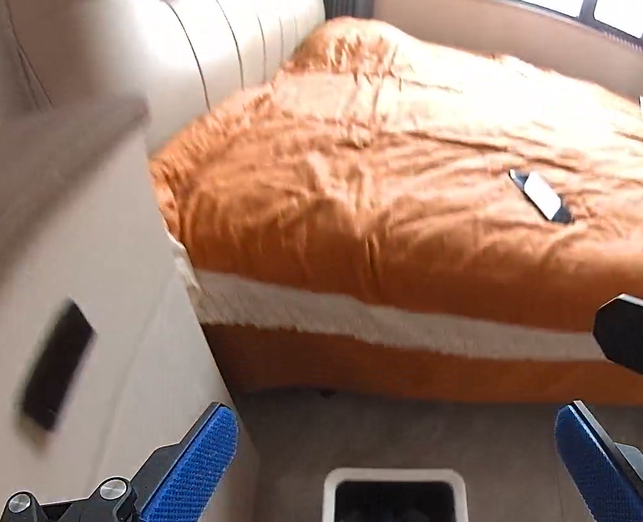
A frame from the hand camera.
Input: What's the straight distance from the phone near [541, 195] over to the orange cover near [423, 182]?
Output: Around 23.7cm, point to point.
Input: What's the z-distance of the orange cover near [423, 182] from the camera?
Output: About 66.4cm from the camera.
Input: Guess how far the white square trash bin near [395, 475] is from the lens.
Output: It's 49.6cm away.
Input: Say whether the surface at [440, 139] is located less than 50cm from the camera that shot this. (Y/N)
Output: N
